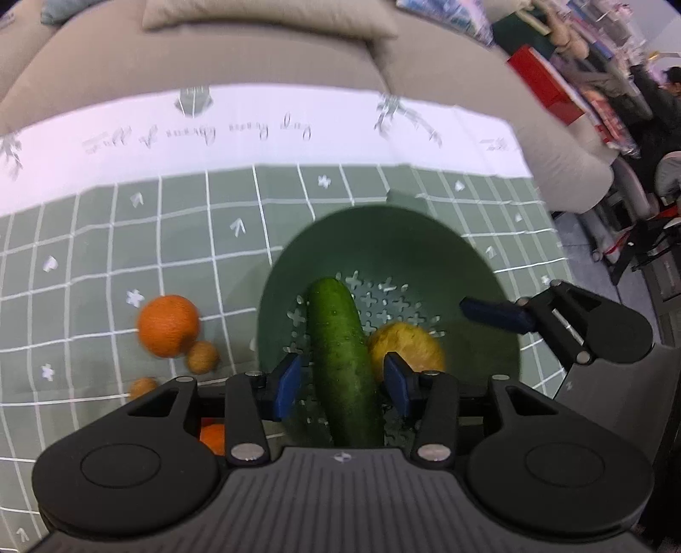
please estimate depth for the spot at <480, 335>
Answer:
Roughly 24.6 centimetres.
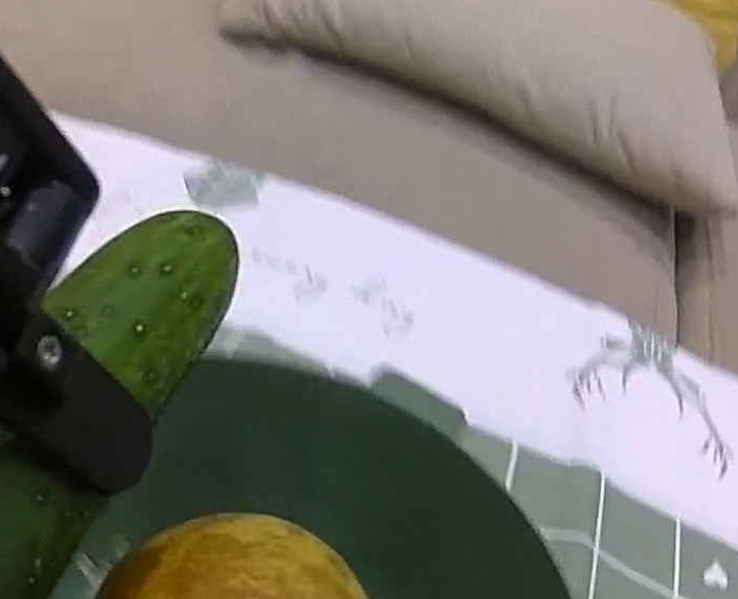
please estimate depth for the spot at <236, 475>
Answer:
Roughly 24.8 centimetres.
